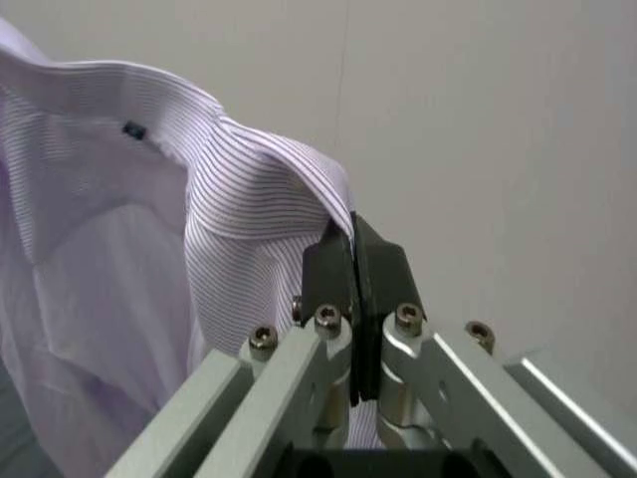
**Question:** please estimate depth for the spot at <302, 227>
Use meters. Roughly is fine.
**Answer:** 0.15 m.

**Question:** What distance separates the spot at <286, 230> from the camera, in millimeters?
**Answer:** 152 mm.

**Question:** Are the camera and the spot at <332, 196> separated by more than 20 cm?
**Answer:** No.

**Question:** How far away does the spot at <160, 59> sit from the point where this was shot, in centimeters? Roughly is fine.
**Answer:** 73 cm.

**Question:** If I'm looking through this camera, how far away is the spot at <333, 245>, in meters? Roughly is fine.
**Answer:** 0.12 m.

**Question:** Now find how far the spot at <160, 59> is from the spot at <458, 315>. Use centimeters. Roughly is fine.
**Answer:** 75 cm.

